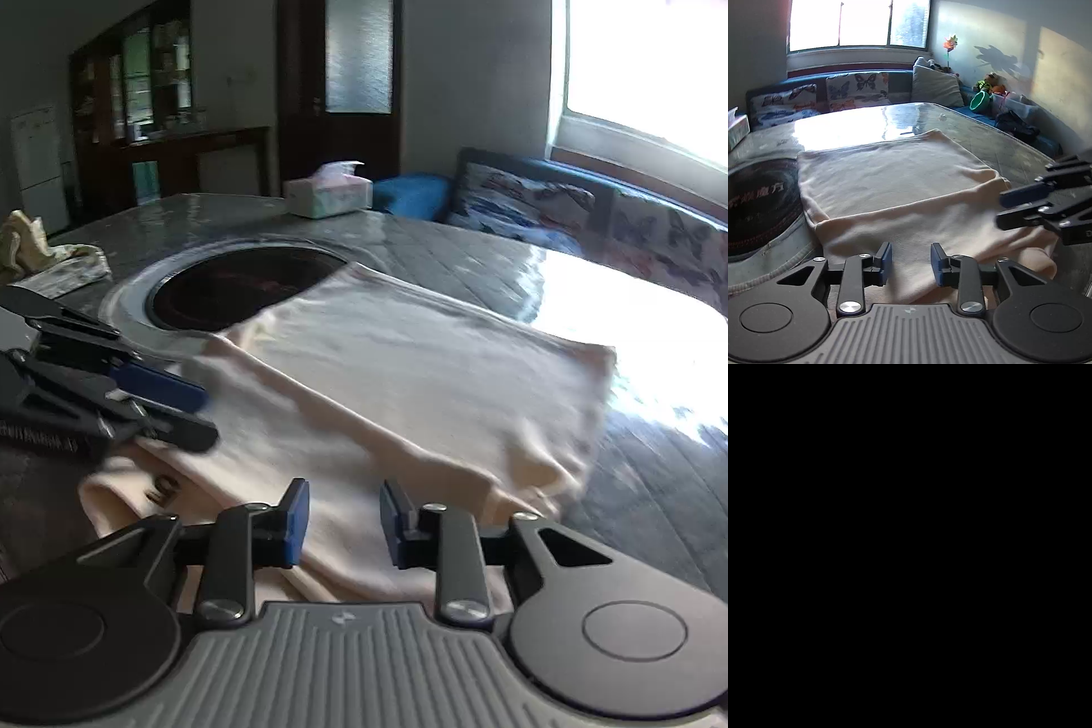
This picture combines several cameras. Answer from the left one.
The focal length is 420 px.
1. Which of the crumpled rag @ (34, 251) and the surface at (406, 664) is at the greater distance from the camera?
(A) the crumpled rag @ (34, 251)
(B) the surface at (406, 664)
(A) the crumpled rag @ (34, 251)
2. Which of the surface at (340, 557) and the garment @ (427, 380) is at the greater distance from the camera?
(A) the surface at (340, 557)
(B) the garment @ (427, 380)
(B) the garment @ (427, 380)
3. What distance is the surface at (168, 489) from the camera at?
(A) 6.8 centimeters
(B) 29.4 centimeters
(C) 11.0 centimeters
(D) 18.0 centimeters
(D) 18.0 centimeters
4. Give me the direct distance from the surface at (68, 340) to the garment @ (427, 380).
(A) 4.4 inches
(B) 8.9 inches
(B) 8.9 inches
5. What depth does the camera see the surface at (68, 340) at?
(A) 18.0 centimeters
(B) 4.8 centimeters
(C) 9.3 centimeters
(A) 18.0 centimeters
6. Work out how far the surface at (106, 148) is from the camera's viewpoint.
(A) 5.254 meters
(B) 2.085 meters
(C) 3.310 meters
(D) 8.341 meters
(C) 3.310 meters
